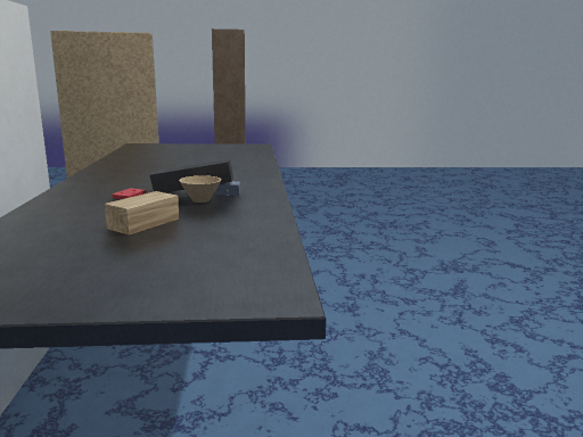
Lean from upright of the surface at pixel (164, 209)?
~0 degrees.
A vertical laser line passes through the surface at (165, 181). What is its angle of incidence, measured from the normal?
~90 degrees.
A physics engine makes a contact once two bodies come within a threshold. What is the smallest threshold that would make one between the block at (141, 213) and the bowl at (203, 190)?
~0.088 m.
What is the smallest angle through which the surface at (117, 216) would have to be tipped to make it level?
~90 degrees.
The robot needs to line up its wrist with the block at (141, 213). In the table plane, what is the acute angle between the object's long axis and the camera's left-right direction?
~57 degrees.
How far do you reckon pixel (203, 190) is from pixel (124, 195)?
~0.187 m.
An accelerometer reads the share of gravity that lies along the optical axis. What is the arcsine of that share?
~16 degrees.
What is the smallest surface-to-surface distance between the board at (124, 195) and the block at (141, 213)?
~0.148 m.
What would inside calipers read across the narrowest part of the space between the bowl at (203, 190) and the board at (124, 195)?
~0.112 m.
